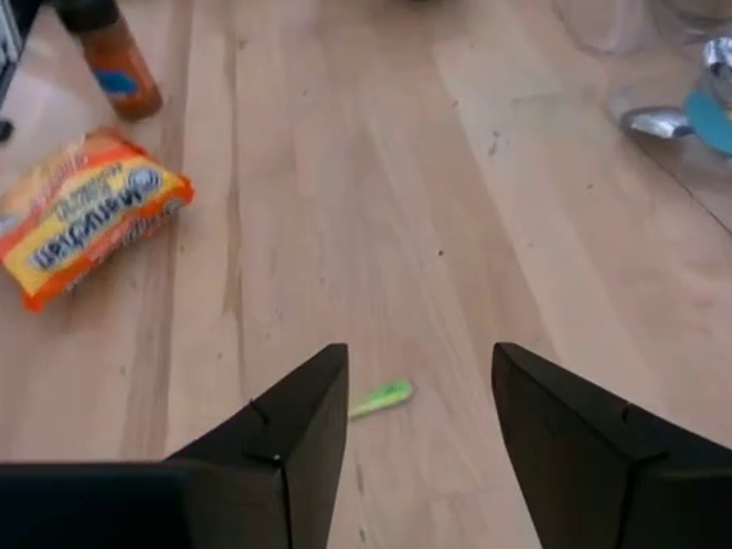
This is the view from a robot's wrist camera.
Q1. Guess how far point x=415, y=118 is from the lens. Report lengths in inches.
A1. roughly 16.6 in

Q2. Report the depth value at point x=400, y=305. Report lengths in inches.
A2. roughly 12.6 in

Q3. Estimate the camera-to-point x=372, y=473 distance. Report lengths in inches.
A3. roughly 10.4 in

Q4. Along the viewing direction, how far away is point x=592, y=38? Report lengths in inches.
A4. roughly 18.0 in

